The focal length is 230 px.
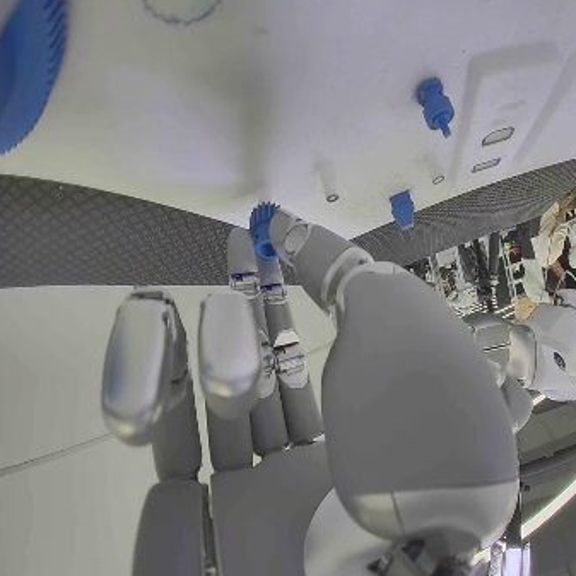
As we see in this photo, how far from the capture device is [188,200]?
0.135m

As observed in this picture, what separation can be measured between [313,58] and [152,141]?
7.1cm

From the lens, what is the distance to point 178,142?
0.302 ft

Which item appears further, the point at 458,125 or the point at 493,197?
the point at 493,197

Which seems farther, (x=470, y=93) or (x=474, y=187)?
(x=474, y=187)

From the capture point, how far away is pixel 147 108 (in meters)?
0.071

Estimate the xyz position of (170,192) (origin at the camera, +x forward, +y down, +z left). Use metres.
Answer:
(0.122, -0.044, 0.068)

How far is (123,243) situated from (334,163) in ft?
0.509

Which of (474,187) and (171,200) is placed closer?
(171,200)

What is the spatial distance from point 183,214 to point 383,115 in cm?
13.1

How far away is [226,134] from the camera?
96 mm

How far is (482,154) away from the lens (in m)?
0.119

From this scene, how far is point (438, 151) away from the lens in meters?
0.124

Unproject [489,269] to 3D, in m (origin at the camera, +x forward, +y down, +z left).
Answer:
(0.521, -0.058, -0.603)

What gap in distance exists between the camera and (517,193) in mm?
211

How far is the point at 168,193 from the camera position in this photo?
0.401ft

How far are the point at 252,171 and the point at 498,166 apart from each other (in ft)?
0.658
